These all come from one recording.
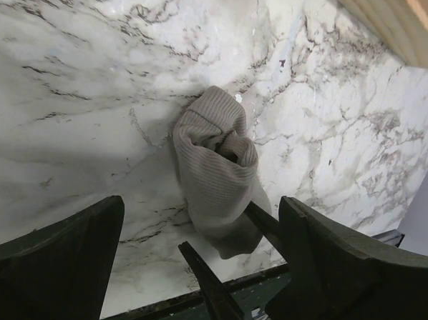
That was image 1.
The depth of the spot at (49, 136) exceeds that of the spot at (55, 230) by 4.0 centimetres.
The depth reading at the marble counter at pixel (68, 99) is 13.2 centimetres.
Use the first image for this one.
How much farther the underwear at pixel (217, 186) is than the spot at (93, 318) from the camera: 4.3 centimetres.
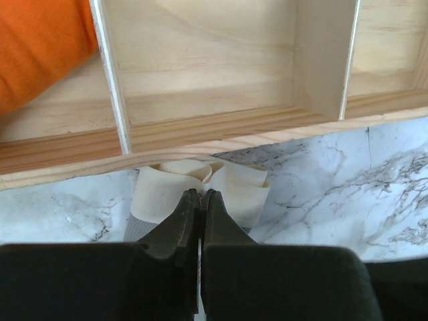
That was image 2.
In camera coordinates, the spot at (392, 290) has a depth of 12.2 centimetres.
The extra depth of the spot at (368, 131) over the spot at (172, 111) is 6.2 centimetres.
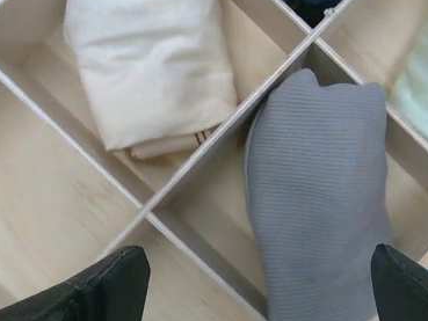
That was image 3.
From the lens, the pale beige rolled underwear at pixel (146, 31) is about 21.6 centimetres away.
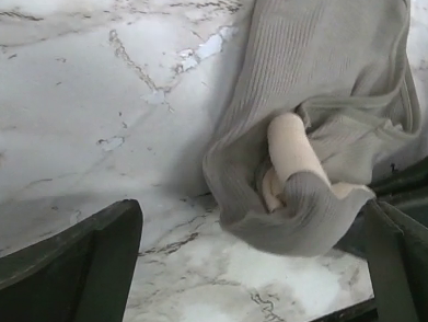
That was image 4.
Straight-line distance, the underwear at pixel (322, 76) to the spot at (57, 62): 11.0 centimetres.
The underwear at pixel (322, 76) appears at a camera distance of 19.1 centimetres.
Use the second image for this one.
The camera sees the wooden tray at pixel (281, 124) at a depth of 13.5 centimetres.
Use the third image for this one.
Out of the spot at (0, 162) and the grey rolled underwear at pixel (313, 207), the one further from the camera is the spot at (0, 162).
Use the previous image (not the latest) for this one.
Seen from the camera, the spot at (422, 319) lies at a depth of 8.8 centimetres.
